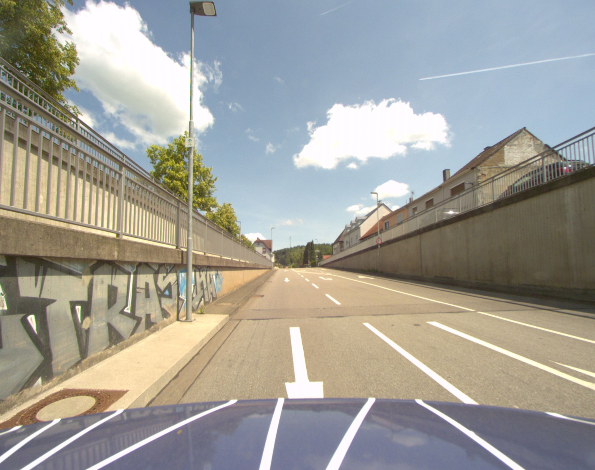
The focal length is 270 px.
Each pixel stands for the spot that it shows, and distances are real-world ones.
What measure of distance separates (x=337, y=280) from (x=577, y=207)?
46.7 feet

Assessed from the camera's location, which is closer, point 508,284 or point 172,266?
point 172,266

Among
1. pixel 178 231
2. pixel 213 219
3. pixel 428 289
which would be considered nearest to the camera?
pixel 178 231

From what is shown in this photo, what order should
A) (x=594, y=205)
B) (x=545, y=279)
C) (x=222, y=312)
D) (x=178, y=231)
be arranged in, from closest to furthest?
1. (x=178, y=231)
2. (x=222, y=312)
3. (x=594, y=205)
4. (x=545, y=279)

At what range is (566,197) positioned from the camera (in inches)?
402

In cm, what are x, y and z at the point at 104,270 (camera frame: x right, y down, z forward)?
(-273, 50, 358)

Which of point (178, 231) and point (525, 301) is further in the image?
point (525, 301)

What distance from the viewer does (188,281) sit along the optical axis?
20.3 ft

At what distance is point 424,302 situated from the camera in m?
10.1

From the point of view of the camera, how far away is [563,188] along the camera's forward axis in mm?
10306

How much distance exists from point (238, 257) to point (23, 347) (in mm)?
13108

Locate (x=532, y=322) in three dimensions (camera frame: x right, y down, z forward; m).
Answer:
(5.84, 2.21, 6.88)

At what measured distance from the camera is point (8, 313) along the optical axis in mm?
2346

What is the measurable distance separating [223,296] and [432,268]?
46.8 feet

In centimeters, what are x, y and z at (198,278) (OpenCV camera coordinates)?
(-306, 134, 798)

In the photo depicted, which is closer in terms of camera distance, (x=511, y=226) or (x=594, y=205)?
(x=594, y=205)

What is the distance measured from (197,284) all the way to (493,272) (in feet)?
44.3

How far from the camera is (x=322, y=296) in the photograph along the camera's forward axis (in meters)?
12.6

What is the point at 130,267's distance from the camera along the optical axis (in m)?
4.21

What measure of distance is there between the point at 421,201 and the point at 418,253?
56.7 feet

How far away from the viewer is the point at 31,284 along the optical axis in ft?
8.58

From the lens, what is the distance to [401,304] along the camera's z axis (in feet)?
32.7

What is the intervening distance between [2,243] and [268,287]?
52.9ft
